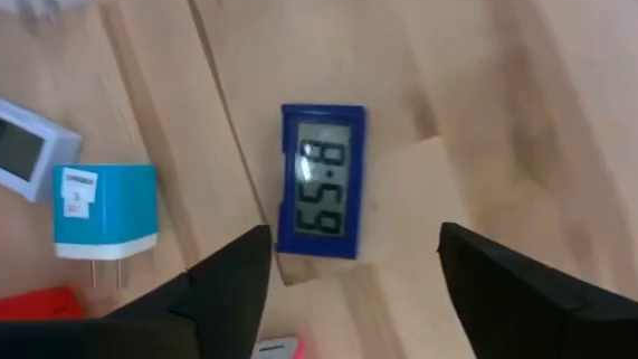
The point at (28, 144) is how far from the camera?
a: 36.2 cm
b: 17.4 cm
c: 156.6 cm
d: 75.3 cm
b
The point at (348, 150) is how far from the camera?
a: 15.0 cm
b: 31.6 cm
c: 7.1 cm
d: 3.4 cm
a
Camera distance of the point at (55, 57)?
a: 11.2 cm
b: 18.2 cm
b
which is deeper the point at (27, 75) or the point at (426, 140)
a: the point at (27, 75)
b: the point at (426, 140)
a
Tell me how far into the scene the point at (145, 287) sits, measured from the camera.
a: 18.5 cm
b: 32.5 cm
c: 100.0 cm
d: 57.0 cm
a
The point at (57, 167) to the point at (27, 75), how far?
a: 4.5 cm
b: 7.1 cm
b
